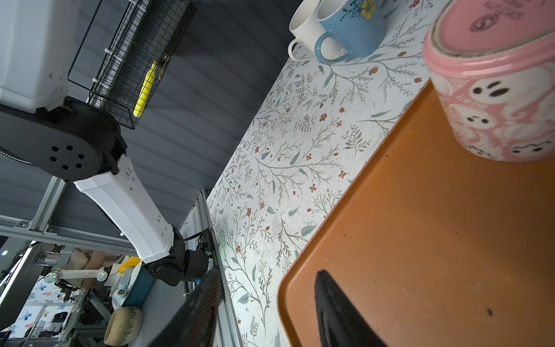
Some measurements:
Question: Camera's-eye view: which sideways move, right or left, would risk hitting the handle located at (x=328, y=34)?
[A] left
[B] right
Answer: B

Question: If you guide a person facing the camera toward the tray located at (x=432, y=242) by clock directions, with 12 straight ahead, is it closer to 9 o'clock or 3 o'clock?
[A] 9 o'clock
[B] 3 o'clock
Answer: A

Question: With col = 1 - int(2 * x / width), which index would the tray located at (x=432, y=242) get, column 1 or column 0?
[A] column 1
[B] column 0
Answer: B

